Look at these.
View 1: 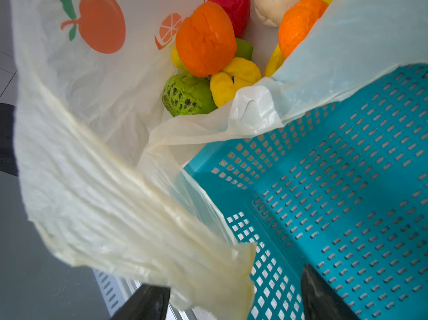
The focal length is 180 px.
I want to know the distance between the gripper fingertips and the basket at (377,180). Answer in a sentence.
The gap between the jaw tips and the basket at (377,180) is about 19.9 centimetres.
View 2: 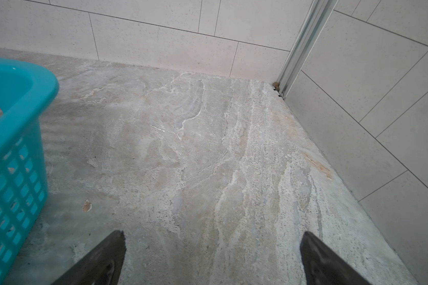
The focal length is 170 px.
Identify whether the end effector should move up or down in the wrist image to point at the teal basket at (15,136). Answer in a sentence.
In image space, the end effector points at the teal basket at (15,136) after moving up.
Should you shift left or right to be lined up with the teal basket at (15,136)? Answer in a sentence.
Aligning the TCP with the teal basket at (15,136) requires a shift to the left.
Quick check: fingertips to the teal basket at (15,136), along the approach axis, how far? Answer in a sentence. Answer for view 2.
The gripper's remaining advance to be level with the teal basket at (15,136) is 1.6 centimetres.
